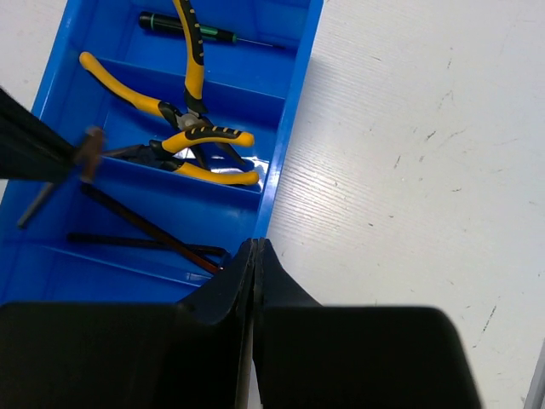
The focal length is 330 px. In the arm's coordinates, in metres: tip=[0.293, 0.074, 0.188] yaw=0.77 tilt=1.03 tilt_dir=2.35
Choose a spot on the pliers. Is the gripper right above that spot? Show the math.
Pliers: pixel (197, 129)
Where the gripper would land: (268, 252)
Gap right in the picture ≈ -0.058 m
Gap up in the picture ≈ 0.101 m
Picture right, in the arm's axes = (cos(yaw), sin(yaw)) = (cos(0.77), sin(0.77)) = (0.718, 0.696)
Picture up, in the arm's axes = (-sin(yaw), cos(yaw)) = (-0.696, 0.718)
Move = gap right × picture right + gap up × picture up = -0.058 × (0.718, 0.696) + 0.101 × (-0.696, 0.718) = (-0.112, 0.032) m
Target = tip + move = (0.293, 0.074) + (-0.112, 0.032) = (0.181, 0.106) m
Distance to move = √((-0.112)² + 0.032²) = 0.116 m
Lined up (within 0.02 m)? 0.116 ≥ 0.02, so no
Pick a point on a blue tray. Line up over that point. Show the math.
Blue tray: pixel (252, 81)
Where the gripper would land: (268, 252)
Gap right in the picture ≈ -0.018 m
Gap up in the picture ≈ 0.173 m
Picture right, in the arm's axes = (cos(yaw), sin(yaw)) = (cos(0.77), sin(0.77)) = (0.718, 0.696)
Picture up, in the arm's axes = (-sin(yaw), cos(yaw)) = (-0.696, 0.718)
Move = gap right × picture right + gap up × picture up = -0.018 × (0.718, 0.696) + 0.173 × (-0.696, 0.718) = (-0.133, 0.112) m
Target = tip + move = (0.293, 0.074) + (-0.133, 0.112) = (0.160, 0.186) m
Distance to move = √((-0.133)² + 0.112²) = 0.174 m
Lined up before the move (within 0.02 m)? 0.174 ≥ 0.02, so no
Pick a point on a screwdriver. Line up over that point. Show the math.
Screwdriver: pixel (154, 21)
Where the gripper would land: (268, 252)
Gap right in the picture ≈ -0.115 m
Gap up in the picture ≈ 0.226 m
Picture right, in the arm's axes = (cos(yaw), sin(yaw)) = (cos(0.77), sin(0.77)) = (0.718, 0.696)
Picture up, in the arm's axes = (-sin(yaw), cos(yaw)) = (-0.696, 0.718)
Move = gap right × picture right + gap up × picture up = -0.115 × (0.718, 0.696) + 0.226 × (-0.696, 0.718) = (-0.240, 0.082) m
Target = tip + move = (0.293, 0.074) + (-0.240, 0.082) = (0.053, 0.156) m
Distance to move = √((-0.240)² + 0.082²) = 0.254 m
Lined up before the move (within 0.02 m)? 0.254 ≥ 0.02, so no
